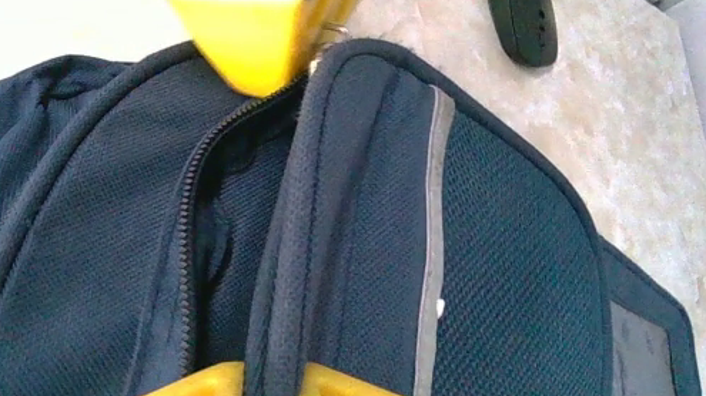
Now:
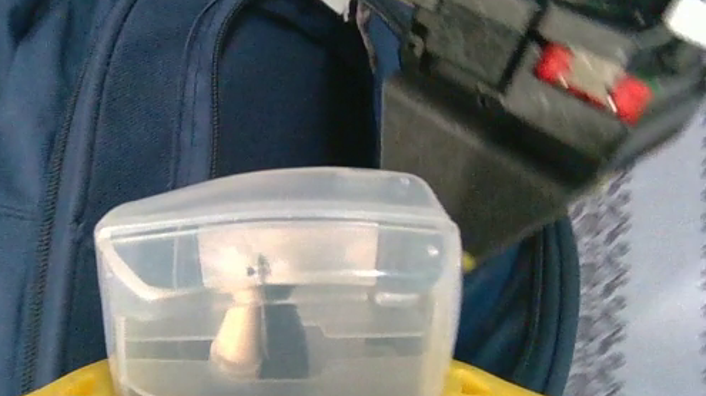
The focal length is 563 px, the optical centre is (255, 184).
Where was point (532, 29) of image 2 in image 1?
out of view
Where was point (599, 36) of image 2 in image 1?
out of view
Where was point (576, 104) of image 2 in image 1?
out of view
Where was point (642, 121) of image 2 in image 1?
out of view
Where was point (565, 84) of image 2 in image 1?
out of view
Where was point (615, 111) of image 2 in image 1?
out of view
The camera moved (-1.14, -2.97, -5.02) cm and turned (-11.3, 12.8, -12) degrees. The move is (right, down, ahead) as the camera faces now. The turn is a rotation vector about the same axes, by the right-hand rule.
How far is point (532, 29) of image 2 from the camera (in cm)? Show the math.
Match in image 1: out of view, so can't triangulate
Depth by eye ≈ 11.0 cm
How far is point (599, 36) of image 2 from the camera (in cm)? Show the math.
Match in image 1: out of view, so can't triangulate
Depth by eye ≈ 10.2 cm
